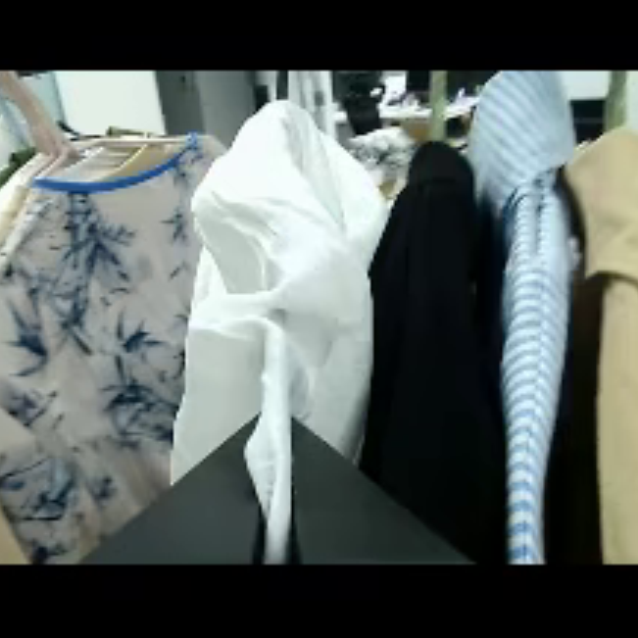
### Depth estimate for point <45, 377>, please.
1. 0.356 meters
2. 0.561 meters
2

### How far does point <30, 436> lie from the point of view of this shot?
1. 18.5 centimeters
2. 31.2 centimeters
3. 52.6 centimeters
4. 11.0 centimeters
3

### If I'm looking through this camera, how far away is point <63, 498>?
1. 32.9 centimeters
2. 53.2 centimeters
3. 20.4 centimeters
2

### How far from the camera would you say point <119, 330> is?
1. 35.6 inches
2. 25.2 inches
2

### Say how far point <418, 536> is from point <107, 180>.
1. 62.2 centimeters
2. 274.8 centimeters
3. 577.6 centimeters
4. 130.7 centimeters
1

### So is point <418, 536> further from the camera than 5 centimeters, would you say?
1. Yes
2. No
1

